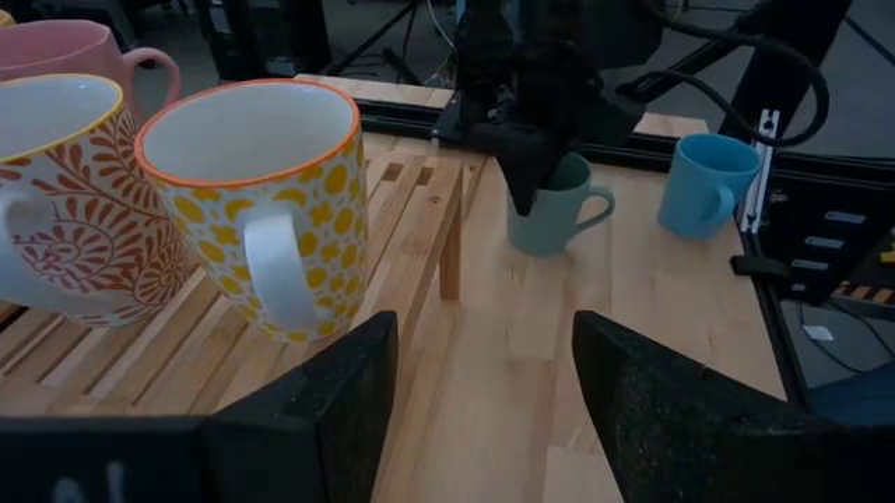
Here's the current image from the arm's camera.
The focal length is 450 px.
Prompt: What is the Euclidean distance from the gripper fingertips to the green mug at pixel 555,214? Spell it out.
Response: Three hundred eighty millimetres

